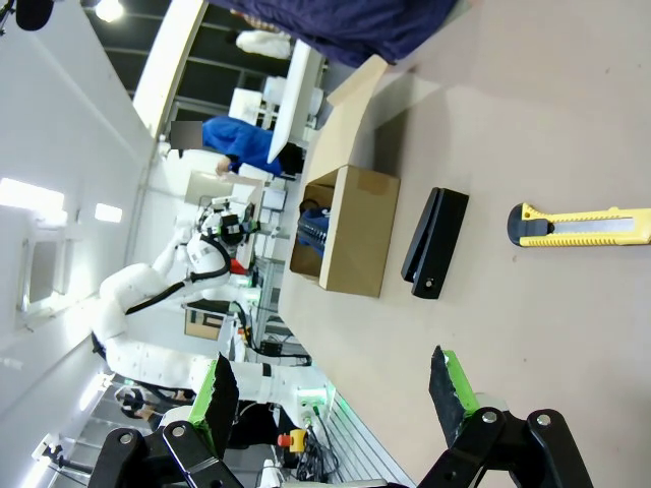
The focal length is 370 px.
Is the camera closer to the black stapler near (436,243) than to the yellow knife near (580,227)? Answer: Nope
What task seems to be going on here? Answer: A gripper seems to be getting ready to pick up items from a table, perhaps to pack them in a box.
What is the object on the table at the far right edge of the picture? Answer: A yellow box cutter
the depth at point (333,318)? Answer: About 713 mm
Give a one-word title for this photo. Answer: Robotics
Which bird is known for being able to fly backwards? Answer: The hummingbird
